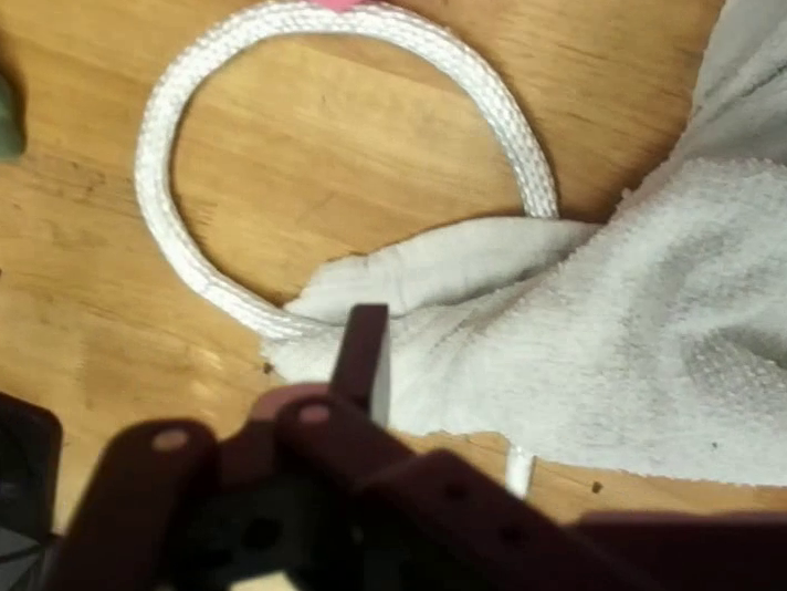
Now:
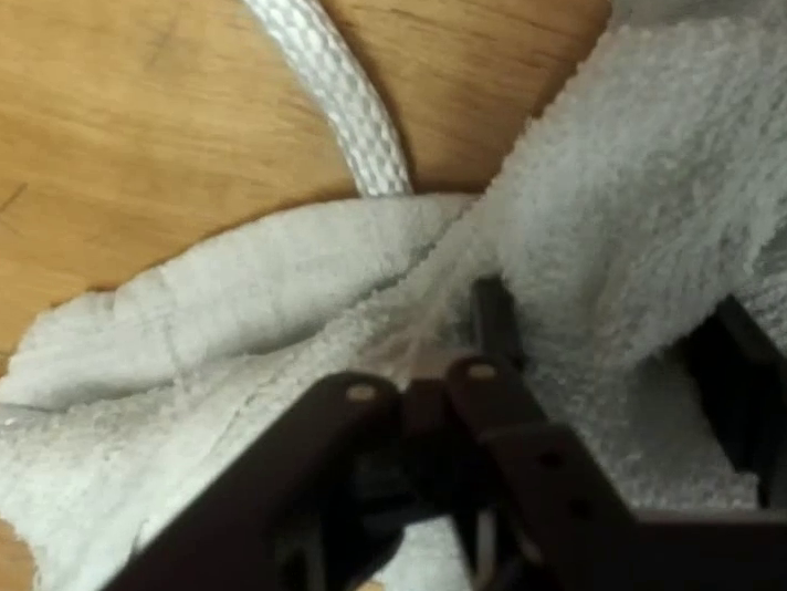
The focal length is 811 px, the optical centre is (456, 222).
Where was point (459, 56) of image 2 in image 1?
[602, 142]
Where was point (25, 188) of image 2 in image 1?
[335, 194]
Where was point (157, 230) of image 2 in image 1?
[409, 226]
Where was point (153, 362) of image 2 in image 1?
[389, 301]
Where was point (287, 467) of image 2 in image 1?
on the gripper
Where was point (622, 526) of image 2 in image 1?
on the gripper
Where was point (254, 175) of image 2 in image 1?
[471, 199]
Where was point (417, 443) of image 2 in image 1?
on the gripper
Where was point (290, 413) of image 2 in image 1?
on the gripper
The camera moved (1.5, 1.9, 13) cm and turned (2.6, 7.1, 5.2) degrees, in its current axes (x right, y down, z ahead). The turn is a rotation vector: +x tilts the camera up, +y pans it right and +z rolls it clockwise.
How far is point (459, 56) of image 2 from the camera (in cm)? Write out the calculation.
In image 1: (602, 142)
Lens distortion: small
Without the rotation = (602, 142) rotated by (-2.6, -7.1, -5.2) degrees = (494, 172)
Shift in y = 172 - 56 = 116 px
Pixels from centre = 172 - 222 = -50 px
Depth = (focal length * move down - pixels from centre * move ahead) / shift = (811 * 1.9 - (-50) * 13) / 116 = (1540.9 - (-650)) / 116 = 2190.9 / 116 = 18.9 cm
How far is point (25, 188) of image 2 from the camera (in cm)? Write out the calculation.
In image 1: (335, 194)
Lens distortion: small
Without the rotation = (335, 194) rotated by (-2.6, -7.1, -5.2) degrees = (230, 247)
Shift in x = 230 - 25 = 205 px
Pixels from centre = 230 - 456 = -226 px
Depth = (focal length * move right - pixels from centre * move ahead) / shift = (811 * 1.5 - (-226) * 13) / 205 = (1216.5 - (-2938)) / 205 = 4154.5 / 205 = 20.3 cm
